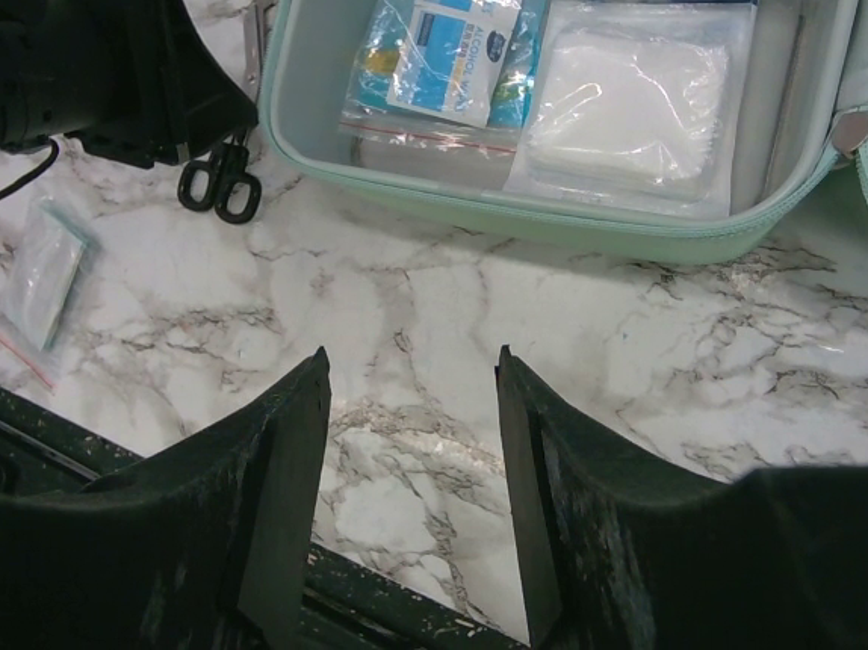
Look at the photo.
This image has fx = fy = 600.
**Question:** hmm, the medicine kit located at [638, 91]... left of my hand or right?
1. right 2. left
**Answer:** 1

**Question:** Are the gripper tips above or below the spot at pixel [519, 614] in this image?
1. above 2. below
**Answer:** 1

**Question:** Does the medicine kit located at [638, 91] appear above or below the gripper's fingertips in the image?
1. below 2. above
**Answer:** 2

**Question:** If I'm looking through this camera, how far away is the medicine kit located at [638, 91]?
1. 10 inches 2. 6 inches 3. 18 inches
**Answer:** 1

